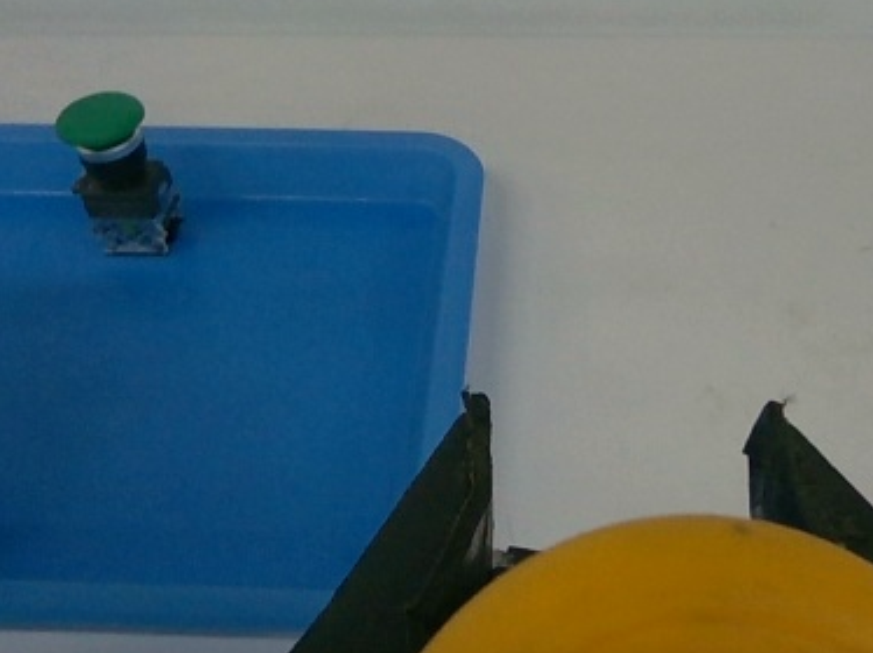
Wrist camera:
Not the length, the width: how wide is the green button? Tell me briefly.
My estimate is 3.7 cm.
